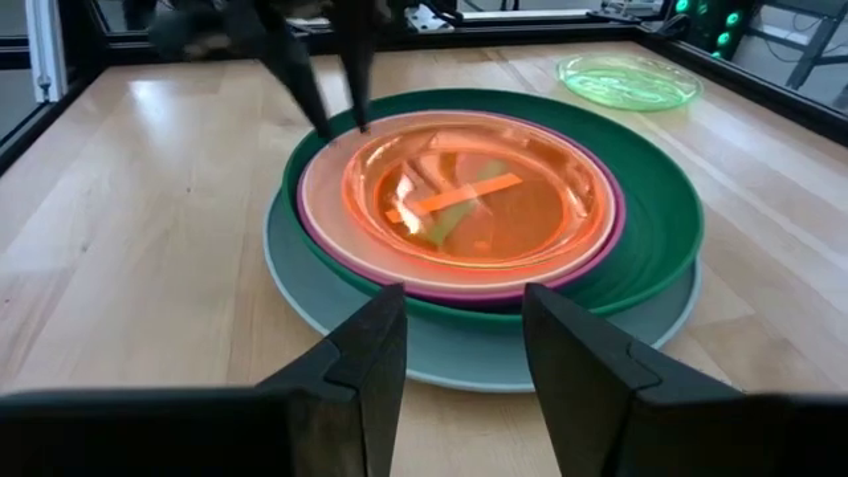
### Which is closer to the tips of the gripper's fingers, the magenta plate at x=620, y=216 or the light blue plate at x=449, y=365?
light blue plate

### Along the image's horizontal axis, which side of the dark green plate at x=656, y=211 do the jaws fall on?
left

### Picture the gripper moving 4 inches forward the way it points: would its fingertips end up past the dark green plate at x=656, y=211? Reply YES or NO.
NO

